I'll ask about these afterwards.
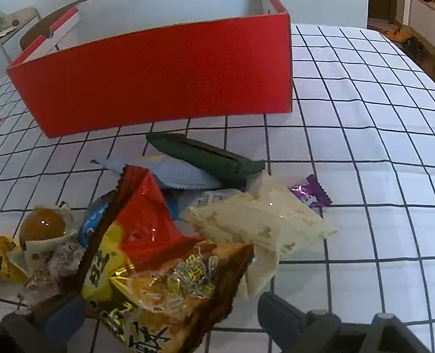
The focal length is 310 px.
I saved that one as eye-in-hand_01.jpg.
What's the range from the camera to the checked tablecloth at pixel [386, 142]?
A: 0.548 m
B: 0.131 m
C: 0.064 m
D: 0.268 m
D

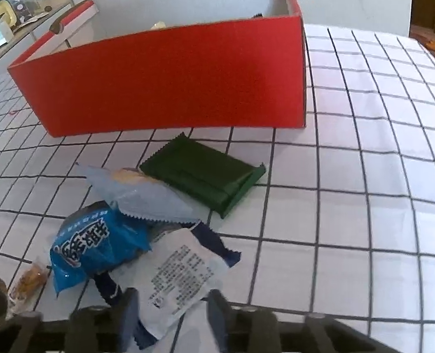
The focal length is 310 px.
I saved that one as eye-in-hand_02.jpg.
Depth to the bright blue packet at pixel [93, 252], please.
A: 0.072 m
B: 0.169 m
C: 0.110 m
B

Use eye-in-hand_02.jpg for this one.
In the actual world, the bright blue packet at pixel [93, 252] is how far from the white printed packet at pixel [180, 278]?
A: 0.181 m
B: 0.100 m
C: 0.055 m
C

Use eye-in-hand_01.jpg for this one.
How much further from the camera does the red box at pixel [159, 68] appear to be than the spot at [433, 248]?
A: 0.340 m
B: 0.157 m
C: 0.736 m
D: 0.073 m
D

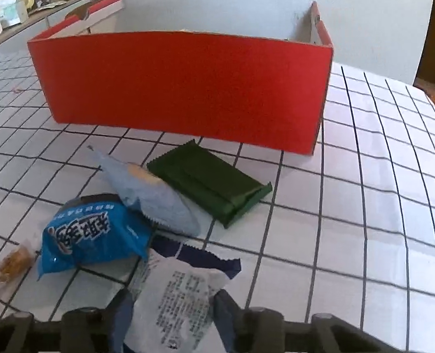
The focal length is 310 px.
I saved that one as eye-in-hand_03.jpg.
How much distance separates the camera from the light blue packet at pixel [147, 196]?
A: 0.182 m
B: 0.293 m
A

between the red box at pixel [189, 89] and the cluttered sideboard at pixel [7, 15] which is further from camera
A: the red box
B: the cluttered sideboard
B

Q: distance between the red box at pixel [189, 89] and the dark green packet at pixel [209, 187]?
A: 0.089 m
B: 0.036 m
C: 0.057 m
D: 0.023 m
A

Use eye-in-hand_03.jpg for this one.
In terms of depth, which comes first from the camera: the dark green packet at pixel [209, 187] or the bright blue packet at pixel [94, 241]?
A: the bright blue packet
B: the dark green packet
A

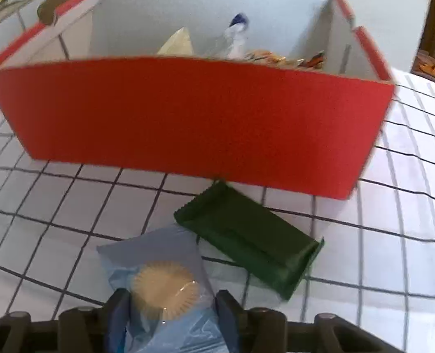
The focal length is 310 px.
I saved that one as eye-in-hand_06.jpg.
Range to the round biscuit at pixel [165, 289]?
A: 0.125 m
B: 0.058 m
A

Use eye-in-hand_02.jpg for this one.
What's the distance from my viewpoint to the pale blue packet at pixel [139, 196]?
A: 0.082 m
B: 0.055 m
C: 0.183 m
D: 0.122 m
C

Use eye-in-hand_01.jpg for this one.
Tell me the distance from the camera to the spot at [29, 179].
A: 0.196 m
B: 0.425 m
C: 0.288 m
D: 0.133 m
C

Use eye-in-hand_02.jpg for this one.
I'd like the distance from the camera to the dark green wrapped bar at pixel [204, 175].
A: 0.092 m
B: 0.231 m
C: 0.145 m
B

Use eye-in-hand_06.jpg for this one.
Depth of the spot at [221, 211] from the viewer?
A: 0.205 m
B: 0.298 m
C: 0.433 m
A

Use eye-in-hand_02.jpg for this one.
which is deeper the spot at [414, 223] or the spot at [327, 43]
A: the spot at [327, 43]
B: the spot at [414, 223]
A

